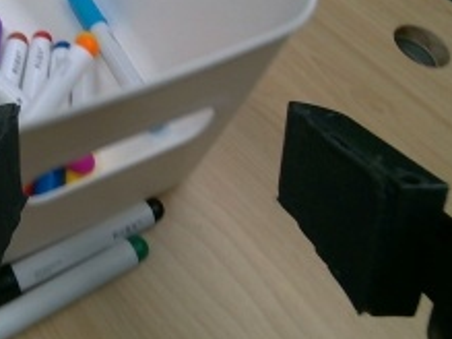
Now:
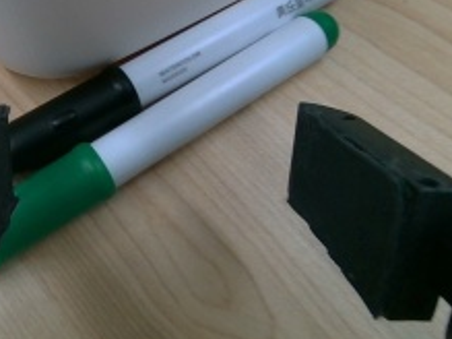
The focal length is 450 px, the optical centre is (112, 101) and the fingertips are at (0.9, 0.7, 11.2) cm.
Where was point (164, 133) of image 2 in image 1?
[32, 311]
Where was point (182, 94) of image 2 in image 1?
[46, 286]
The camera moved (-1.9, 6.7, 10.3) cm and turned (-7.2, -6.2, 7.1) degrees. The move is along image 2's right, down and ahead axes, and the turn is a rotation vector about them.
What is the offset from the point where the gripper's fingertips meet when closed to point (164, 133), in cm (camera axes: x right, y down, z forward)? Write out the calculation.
In image 1: (32, 311)
Lens distortion: small
Corrected for the turn = (32, 311) rotated by (7.2, 6.2, -7.1) degrees = (106, 249)
Shift in y = 249 - 133 = 116 px
Pixels from centre = 249 - 101 = 148 px
Depth = (focal length · move down - pixels from centre · move ahead) / shift = (450 · 6.7 - 148 · 10.3) / 116 = (3015 - 1524.4) / 116 = 1490.6 / 116 = 12.8 cm
Right of the camera = (x - centre x) · depth / focal length = (164 - 112) · 12.8 / 450 = 1.5 cm
Down from the camera = (y - centre y) · depth / focal length = (133 - 101) · 12.8 / 450 = 0.9 cm
From the fingertips = (right, down, depth) - fingertips = (1.5, 0.9, 12.8) - (0.9, 0.7, 11.2) = (0.6, 0.2, 1.6) cm
Between the fingers? no
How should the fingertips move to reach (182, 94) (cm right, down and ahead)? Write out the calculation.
In image 1: (46, 286)
Lens distortion: small
Corrected for the turn = (46, 286) rotated by (7.2, 6.2, -7.1) degrees = (116, 225)
Shift in y = 225 - 94 = 131 px
Pixels from centre = 225 - 101 = 124 px
Depth = (focal length · move down - pixels from centre · move ahead) / shift = (450 · 6.7 - 124 · 10.3) / 131 = (3015 - 1277.2) / 131 = 1737.8 / 131 = 13.3 cm
Right of the camera = (x - centre x) · depth / focal length = (182 - 112) · 13.3 / 450 = 2.1 cm
Down from the camera = (y - centre y) · depth / focal length = (94 - 101) · 13.3 / 450 = -0.2 cm
From the fingertips = (right, down, depth) - fingertips = (2.1, -0.2, 13.3) - (0.9, 0.7, 11.2) = (1.2, -0.9, 2.1) cm
Between the fingers? no
